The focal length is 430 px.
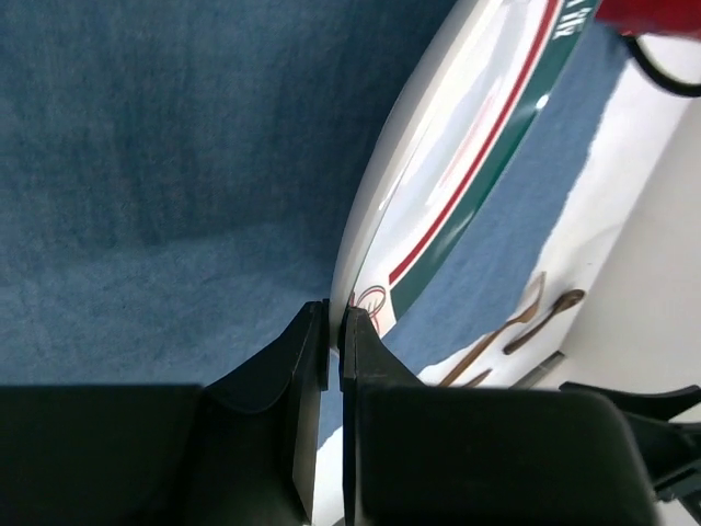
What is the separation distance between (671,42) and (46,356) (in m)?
0.50

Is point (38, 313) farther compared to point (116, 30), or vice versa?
point (38, 313)

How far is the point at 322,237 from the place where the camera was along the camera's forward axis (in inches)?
7.55

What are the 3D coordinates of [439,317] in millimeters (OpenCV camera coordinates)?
(65, 36, 313)

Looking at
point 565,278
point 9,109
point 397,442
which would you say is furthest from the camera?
point 565,278

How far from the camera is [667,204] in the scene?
61.1cm

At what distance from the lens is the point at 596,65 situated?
0.29 meters

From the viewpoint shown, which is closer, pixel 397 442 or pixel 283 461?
pixel 397 442

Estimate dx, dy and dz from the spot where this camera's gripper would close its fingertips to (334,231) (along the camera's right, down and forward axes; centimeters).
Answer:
(-0.1, -3.3, 4.6)

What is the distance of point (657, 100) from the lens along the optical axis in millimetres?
425

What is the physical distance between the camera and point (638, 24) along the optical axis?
0.807ft

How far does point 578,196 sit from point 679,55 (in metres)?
0.16

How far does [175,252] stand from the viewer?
148 millimetres

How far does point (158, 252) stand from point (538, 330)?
498mm

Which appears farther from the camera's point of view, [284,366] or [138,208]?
[138,208]

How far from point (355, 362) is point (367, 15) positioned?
4.92 inches

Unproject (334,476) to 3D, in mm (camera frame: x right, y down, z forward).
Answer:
(-13, 169, 346)

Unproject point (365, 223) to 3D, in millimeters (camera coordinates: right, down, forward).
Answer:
(4, -13, 125)

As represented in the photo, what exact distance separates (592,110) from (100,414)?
1.211 feet

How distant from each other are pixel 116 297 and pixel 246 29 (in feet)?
0.31

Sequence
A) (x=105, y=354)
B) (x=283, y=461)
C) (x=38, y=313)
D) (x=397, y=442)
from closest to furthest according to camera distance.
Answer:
1. (x=397, y=442)
2. (x=283, y=461)
3. (x=38, y=313)
4. (x=105, y=354)

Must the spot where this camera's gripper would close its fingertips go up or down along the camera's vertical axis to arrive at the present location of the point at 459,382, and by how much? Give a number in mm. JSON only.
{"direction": "down", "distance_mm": 104}

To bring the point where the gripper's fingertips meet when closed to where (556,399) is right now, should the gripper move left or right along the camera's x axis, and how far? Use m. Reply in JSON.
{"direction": "right", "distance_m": 0.023}

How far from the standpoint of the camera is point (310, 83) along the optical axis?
151mm

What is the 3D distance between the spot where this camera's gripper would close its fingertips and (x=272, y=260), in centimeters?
4.4

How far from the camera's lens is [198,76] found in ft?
0.41

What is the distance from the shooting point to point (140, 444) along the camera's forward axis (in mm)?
34
